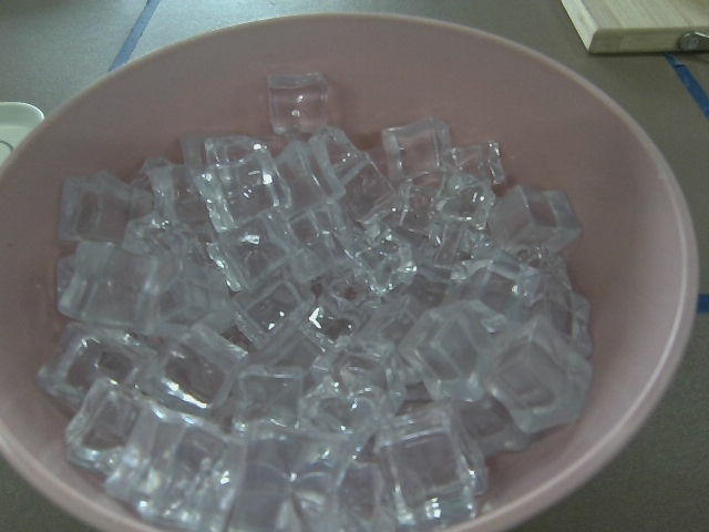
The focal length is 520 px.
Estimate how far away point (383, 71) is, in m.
0.22
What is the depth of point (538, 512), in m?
0.09
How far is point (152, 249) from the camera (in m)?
0.17
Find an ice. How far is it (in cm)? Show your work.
Location: (296, 94)
Edges: (296, 74), (300, 133)
Size in the image = sqrt((300 - 296)**2 + (133 - 74)**2) = 59 px
True size ~ 2.4 cm
Depth = focal length * true size / size in the image = 520 * 2.4 / 59 = 21.2 cm
